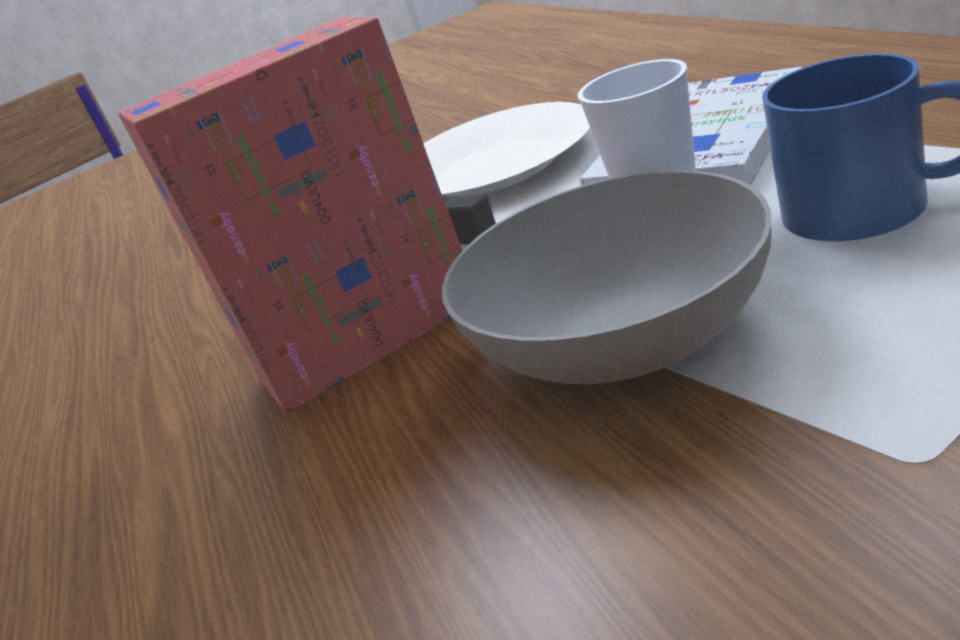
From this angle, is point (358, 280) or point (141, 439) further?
point (141, 439)

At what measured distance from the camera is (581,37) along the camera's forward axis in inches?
46.72

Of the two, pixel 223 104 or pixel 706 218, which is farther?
pixel 706 218

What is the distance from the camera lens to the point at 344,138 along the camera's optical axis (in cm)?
53.2

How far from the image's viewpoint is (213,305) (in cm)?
77.1

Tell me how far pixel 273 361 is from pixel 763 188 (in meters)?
0.367

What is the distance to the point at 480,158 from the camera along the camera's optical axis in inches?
34.24

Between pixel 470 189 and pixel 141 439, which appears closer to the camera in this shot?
pixel 141 439

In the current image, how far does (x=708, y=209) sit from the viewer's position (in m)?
0.534

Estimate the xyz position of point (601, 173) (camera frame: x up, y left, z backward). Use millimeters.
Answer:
(117, -97, -692)

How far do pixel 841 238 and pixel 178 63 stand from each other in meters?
2.871

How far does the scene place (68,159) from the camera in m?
2.190

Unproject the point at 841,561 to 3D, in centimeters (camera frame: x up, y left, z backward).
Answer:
(-9.4, -14.1, -33.7)

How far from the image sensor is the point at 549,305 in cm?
55.9

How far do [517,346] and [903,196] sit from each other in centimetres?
26.4

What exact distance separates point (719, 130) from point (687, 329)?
12.86 inches

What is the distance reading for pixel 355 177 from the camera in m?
0.543
